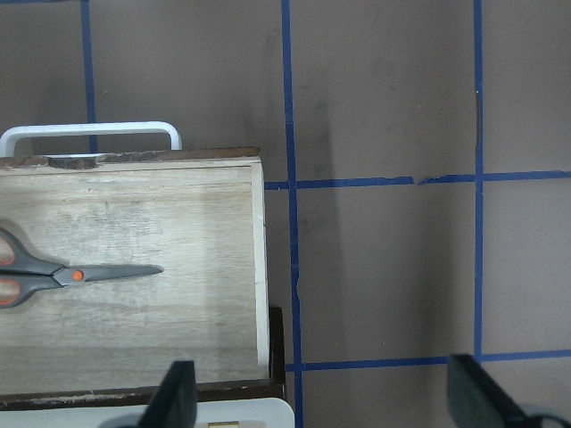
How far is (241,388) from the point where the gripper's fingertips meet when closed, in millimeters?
186

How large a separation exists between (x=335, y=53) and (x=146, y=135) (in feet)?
0.824

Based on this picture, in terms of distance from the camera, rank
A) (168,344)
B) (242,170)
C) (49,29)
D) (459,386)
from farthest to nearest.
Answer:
(49,29), (168,344), (242,170), (459,386)

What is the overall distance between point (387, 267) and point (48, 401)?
38.5 centimetres

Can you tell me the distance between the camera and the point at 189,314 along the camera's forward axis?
16.01 inches

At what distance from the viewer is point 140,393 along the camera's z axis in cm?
32.2

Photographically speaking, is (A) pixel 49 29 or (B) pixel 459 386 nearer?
(B) pixel 459 386

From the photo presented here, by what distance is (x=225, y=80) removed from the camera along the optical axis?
1.654 feet

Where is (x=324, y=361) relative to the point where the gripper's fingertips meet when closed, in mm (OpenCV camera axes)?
(37, 132, 378)

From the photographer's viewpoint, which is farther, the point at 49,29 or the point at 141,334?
the point at 49,29

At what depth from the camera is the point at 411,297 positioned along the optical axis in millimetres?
533

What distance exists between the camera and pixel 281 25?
0.499 m

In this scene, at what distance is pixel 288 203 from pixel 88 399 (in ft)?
0.976

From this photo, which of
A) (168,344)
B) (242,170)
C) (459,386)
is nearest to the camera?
(459,386)

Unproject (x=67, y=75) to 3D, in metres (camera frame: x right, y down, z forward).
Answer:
(-0.266, -0.170, 0.500)

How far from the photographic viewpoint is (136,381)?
1.315ft

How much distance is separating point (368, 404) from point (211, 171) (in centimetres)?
37.7

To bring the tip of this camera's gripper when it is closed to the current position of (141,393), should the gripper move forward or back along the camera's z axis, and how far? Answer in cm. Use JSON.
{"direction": "forward", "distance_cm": 16.2}

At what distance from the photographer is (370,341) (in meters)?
0.537

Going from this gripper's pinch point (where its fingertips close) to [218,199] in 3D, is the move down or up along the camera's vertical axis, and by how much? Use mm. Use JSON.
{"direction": "up", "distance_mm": 74}

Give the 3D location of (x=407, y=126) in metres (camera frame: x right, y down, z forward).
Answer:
(0.149, -0.111, 0.514)

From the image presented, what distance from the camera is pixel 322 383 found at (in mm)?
541

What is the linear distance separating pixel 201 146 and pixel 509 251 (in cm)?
41.4

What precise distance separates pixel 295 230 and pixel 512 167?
0.284 m

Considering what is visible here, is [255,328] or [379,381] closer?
[255,328]

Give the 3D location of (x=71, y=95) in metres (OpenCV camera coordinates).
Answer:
(-0.261, -0.146, 0.503)

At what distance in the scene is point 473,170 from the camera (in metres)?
0.520
